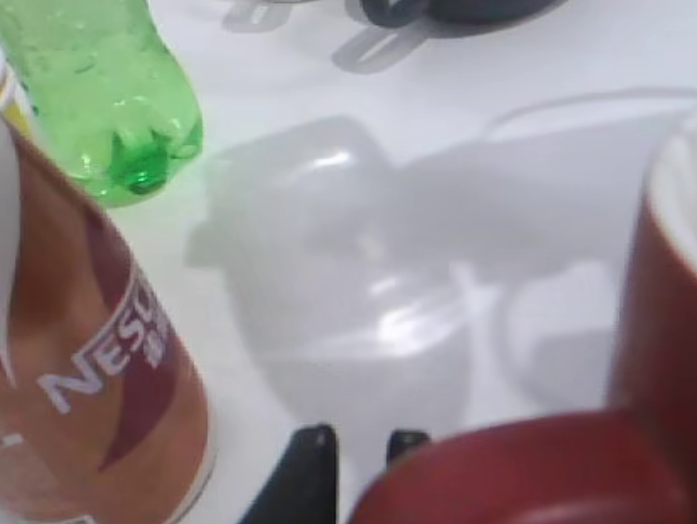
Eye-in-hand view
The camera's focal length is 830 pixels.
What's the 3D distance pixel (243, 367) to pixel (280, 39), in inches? 8.2 in.
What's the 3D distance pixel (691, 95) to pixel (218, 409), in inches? 7.5 in.
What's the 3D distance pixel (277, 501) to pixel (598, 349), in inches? 5.7 in.
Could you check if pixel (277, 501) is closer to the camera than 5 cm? No.
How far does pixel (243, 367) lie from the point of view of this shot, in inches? 9.5 in.
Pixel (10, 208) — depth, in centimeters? 15.5 cm.
